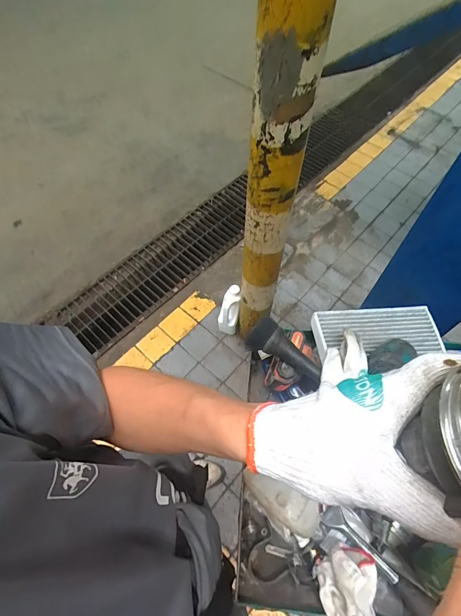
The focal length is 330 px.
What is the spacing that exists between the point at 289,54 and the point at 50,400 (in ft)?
2.31

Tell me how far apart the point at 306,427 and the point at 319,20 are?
71.2 centimetres

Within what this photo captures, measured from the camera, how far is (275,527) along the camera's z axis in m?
0.54

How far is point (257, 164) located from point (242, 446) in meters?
0.76

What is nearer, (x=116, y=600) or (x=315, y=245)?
(x=116, y=600)

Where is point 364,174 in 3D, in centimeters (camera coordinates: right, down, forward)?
(99.9, -99.5, 248.8)

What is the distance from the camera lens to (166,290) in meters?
1.98

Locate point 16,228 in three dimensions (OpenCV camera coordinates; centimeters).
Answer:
(-141.0, -52.6, 220.7)

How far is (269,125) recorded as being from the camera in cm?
73.8

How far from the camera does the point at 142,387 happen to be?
33.9cm

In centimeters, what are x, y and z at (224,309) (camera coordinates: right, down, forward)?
(-2.8, 0.8, 158.3)

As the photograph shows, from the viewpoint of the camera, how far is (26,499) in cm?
21.1

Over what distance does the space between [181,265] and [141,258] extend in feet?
0.83

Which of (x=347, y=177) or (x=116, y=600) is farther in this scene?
(x=347, y=177)

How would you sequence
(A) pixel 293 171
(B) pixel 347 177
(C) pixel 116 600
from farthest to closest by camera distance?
(B) pixel 347 177 → (A) pixel 293 171 → (C) pixel 116 600

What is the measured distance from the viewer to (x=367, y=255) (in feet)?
6.99

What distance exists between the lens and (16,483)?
208 mm

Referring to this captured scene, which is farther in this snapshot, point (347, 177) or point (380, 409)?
point (347, 177)

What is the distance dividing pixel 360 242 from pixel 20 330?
6.973ft

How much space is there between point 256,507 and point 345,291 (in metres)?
1.51

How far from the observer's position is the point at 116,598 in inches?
9.58

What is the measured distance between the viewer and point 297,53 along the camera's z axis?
2.030 ft

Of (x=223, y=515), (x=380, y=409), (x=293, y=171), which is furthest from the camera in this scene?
(x=223, y=515)
